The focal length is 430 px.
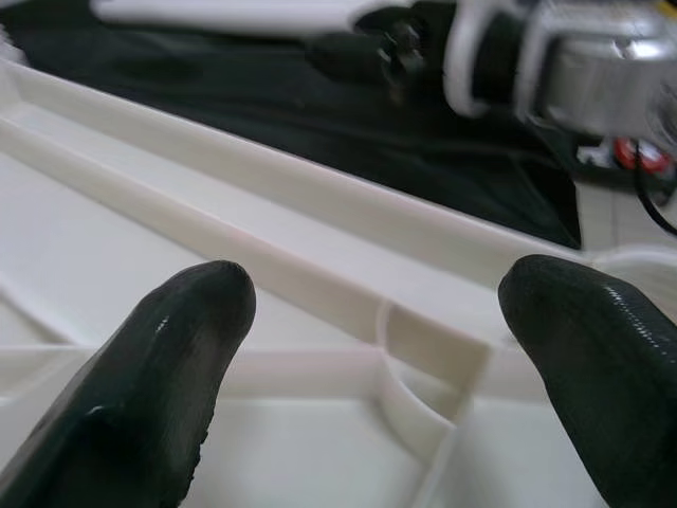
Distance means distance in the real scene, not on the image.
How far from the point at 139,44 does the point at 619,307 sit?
0.412 m

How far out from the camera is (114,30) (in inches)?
15.68

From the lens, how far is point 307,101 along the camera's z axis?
0.294 metres

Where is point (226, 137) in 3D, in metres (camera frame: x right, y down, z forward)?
(-0.059, -0.058, 0.218)

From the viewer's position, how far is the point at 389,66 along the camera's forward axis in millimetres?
250

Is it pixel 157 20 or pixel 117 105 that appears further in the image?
pixel 157 20

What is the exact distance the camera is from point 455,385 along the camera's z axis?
0.446ft

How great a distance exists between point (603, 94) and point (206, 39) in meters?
0.321

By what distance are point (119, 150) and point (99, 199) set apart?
44 mm

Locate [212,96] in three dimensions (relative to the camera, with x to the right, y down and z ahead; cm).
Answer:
(-9.8, -11.6, 32.0)

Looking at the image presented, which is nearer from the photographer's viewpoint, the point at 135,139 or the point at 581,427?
the point at 581,427

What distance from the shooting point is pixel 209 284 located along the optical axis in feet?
0.270

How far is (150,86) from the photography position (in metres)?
0.333

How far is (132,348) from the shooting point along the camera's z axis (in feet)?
0.204

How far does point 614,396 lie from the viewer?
0.065 metres

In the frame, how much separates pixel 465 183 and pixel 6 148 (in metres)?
0.271

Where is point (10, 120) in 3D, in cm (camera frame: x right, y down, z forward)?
(-21.1, -8.4, 27.1)

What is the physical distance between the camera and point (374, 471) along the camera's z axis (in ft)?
0.383

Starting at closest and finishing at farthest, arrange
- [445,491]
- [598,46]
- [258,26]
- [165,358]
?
[165,358] < [445,491] < [598,46] < [258,26]

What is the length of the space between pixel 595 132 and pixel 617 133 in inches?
0.42

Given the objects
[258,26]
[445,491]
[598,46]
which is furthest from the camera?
[258,26]

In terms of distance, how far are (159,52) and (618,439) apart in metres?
0.398

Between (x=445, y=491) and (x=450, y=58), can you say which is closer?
(x=445, y=491)
